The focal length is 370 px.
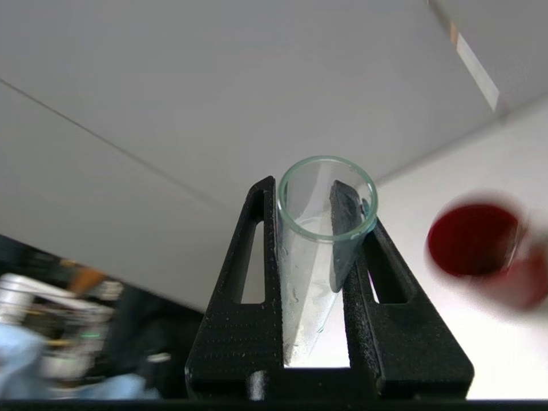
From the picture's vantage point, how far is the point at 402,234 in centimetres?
47.2

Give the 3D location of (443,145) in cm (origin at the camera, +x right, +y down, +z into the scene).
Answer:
(21.8, -7.7, 47.3)

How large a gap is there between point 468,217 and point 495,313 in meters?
0.10

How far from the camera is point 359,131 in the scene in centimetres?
46.8

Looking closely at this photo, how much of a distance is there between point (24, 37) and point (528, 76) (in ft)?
1.80

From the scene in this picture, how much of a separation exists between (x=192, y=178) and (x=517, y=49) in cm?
44.0

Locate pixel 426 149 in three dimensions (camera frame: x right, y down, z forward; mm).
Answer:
(200, -73, 483)

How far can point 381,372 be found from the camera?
0.07 metres

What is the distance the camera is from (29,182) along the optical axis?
60.7 centimetres

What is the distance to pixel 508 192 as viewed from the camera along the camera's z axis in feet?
1.30

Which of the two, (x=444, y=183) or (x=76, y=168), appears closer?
(x=444, y=183)

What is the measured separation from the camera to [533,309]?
0.33 m

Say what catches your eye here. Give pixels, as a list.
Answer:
- clear test tube (311,274)

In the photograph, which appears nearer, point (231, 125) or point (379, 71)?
point (379, 71)

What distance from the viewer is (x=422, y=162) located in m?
0.50

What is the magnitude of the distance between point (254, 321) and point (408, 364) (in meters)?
0.03

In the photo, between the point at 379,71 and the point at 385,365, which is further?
the point at 379,71

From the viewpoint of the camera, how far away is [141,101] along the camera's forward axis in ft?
1.52
